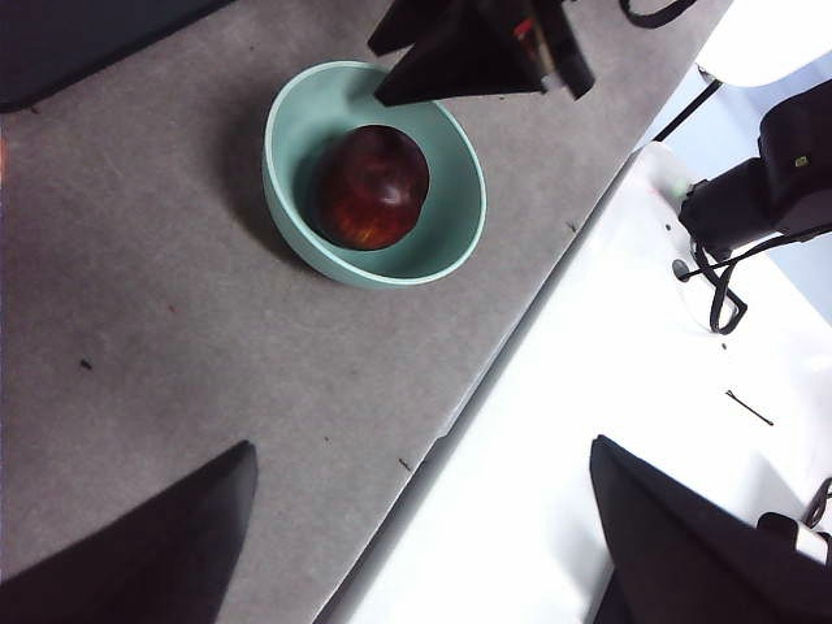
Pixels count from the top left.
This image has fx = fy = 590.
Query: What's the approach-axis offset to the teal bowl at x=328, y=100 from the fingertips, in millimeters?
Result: 230
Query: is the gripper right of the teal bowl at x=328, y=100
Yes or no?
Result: yes
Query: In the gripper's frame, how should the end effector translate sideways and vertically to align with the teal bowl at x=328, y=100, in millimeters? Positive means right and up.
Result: [-53, 67]
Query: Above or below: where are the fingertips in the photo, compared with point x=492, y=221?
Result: below
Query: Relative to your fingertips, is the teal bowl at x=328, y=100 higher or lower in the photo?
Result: higher
